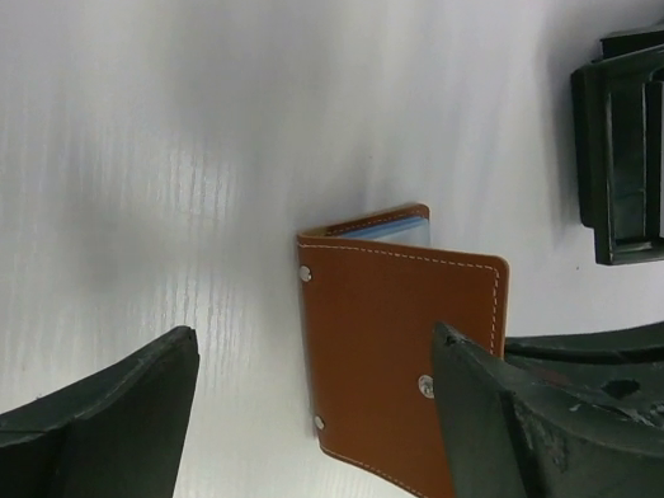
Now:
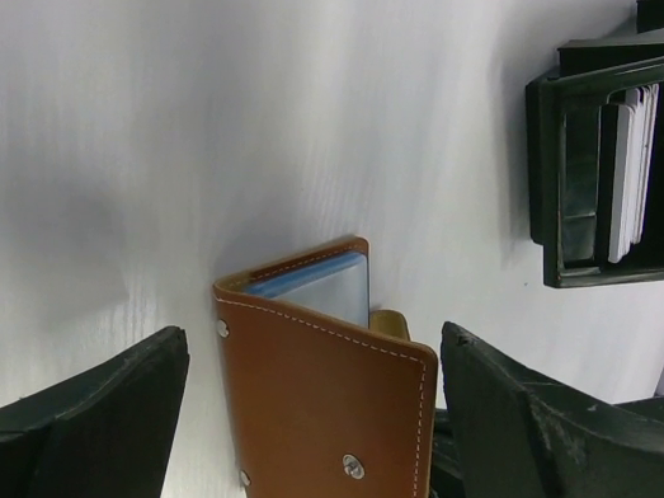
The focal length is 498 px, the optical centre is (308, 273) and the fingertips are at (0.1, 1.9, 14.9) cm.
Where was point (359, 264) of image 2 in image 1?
[423, 226]
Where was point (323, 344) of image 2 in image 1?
[400, 270]
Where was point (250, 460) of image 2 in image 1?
[325, 402]
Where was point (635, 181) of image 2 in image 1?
out of view
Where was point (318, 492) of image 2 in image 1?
[390, 421]
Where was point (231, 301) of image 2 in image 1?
[316, 245]
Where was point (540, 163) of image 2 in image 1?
[587, 146]
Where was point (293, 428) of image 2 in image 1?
[368, 361]
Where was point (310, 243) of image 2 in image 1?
[379, 206]
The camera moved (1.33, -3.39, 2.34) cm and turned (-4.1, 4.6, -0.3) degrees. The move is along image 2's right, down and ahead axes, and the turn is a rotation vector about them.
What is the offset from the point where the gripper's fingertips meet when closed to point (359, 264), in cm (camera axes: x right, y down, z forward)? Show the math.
Match in image 1: (423, 226)
Lens distortion: small
Corrected for the turn = (423, 226) rotated by (4.1, -4.6, 0.3) degrees = (383, 191)
Shift in y = 191 − 264 = -73 px
Pixels from centre = 191 − 273 = -82 px
Depth = (focal length × move down − pixels from centre × move ahead) / shift = (498 × (-3.39) − (-82) × 2.34) / (-73) = (-1688.22 − (-191.88)) / (-73) = -1496.34 / (-73) = 20.5 cm
Right of the camera = (x − centre x) × depth / focal length = (359 − 308) × 20.5 / 498 = 2.1 cm
Down from the camera = (y − centre y) × depth / focal length = (264 − 273) × 20.5 / 498 = -0.4 cm
From the fingertips = (right, down, depth) − fingertips = (2.1, -0.4, 20.5) − (0.1, 1.9, 14.9) = (2.0, -2.3, 5.6) cm
Between the fingers? no
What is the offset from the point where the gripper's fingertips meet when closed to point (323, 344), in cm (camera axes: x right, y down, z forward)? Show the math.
Match in image 1: (400, 270)
Lens distortion: small
Corrected for the turn = (400, 270) rotated by (4.1, -4.6, 0.3) degrees = (359, 235)
Shift in y = 235 − 344 = -109 px
Pixels from centre = 235 − 273 = -38 px
Depth = (focal length × move down − pixels from centre × move ahead) / shift = (498 × (-3.39) − (-38) × 2.34) / (-109) = (-1688.22 − (-88.92)) / (-109) = -1599.3 / (-109) = 14.7 cm
Right of the camera = (x − centre x) × depth / focal length = (323 − 308) × 14.7 / 498 = 0.4 cm
Down from the camera = (y − centre y) × depth / focal length = (344 − 273) × 14.7 / 498 = 2.1 cm
From the fingertips = (right, down, depth) − fingertips = (0.4, 2.1, 14.7) − (0.1, 1.9, 14.9) = (0.3, 0.2, -0.2) cm
Between the fingers? yes
